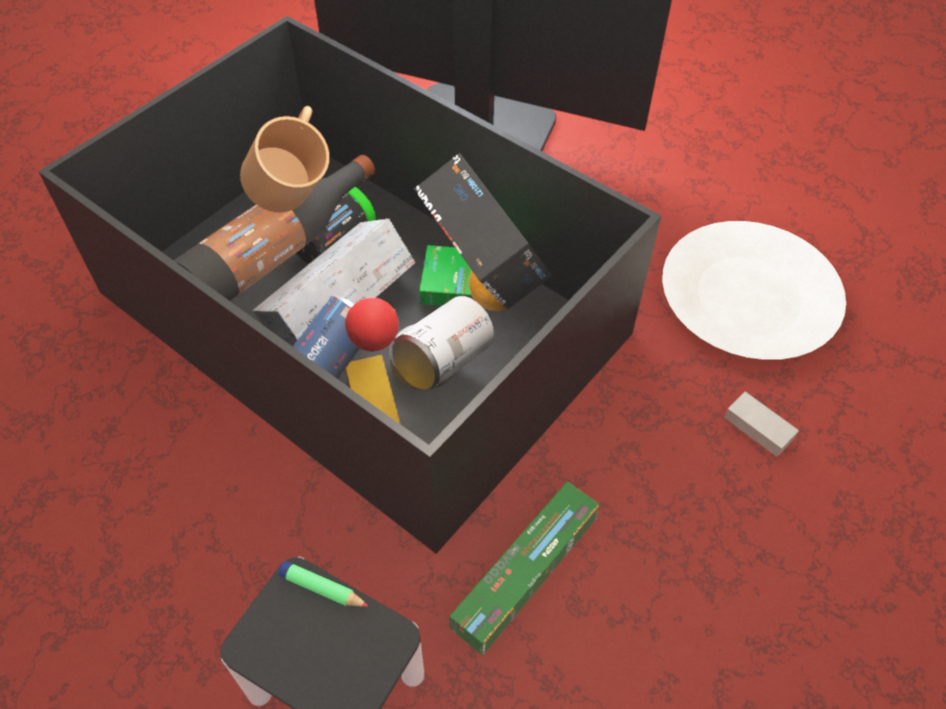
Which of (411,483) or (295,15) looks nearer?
(411,483)

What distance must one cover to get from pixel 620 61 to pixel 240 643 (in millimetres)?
886

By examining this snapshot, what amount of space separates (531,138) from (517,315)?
1.141ft

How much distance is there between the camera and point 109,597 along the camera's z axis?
97.9 centimetres

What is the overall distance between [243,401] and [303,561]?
31.0cm

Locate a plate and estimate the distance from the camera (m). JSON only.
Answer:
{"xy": [754, 290], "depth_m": 1.235}

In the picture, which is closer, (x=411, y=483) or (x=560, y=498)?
(x=411, y=483)

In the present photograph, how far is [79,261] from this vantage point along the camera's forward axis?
4.146ft

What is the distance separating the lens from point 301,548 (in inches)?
39.92

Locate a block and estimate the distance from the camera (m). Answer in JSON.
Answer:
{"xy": [760, 424], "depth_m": 1.090}

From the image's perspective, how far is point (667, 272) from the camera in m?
1.230

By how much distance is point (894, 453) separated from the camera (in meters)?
1.091

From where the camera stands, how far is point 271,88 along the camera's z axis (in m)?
1.273

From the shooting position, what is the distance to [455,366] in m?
1.055

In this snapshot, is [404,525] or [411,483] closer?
[411,483]

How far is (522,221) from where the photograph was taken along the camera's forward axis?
1.177 meters

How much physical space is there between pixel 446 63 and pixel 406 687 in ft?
2.884

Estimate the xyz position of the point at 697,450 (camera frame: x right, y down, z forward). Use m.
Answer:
(0.271, 0.116, 1.091)

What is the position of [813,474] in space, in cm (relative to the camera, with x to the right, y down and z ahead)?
(40.4, 14.2, 107.4)
